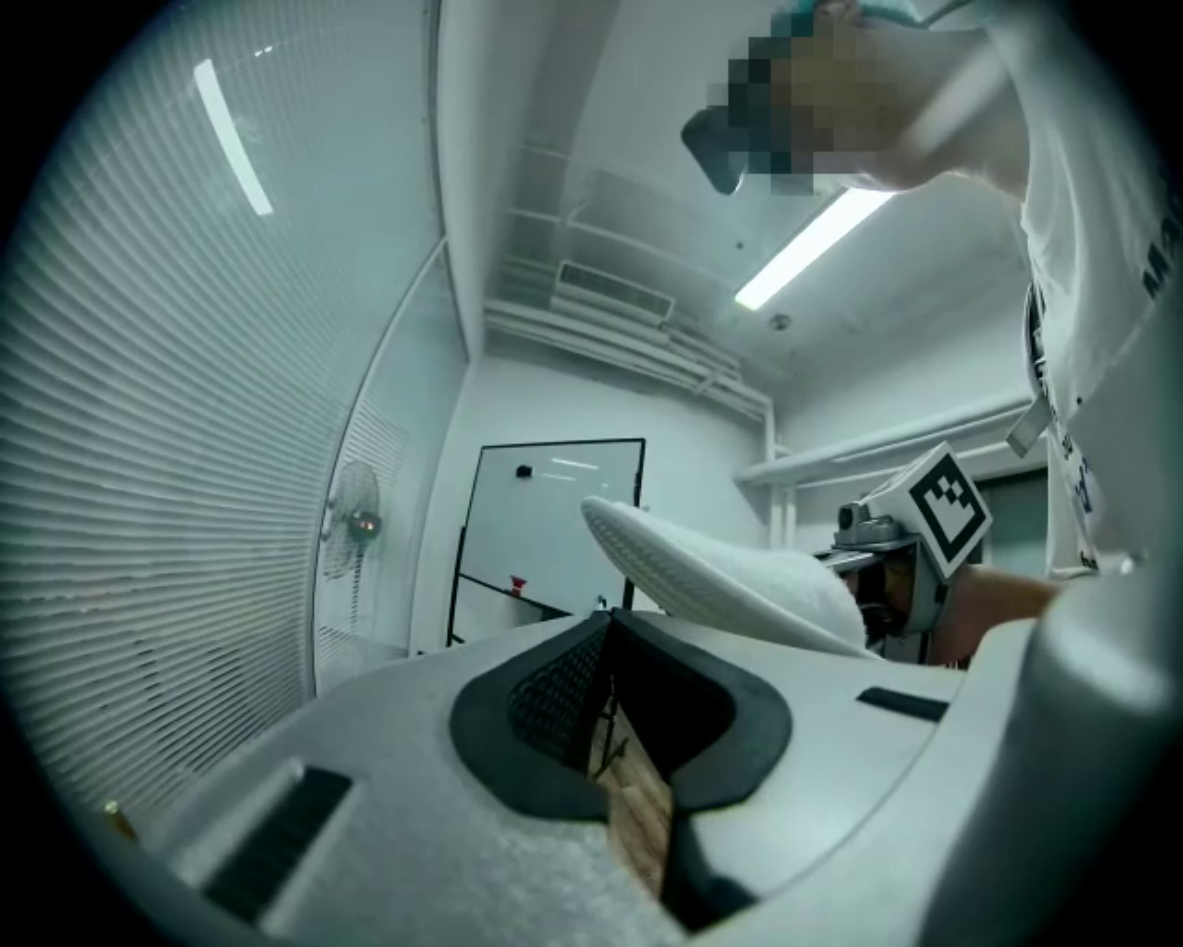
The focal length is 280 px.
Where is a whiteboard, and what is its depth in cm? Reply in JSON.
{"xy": [527, 531], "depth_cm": 148.8}
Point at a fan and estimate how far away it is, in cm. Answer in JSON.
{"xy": [352, 524], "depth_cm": 81.8}
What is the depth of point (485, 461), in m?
1.788
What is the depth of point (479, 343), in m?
2.002
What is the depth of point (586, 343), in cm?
213.0
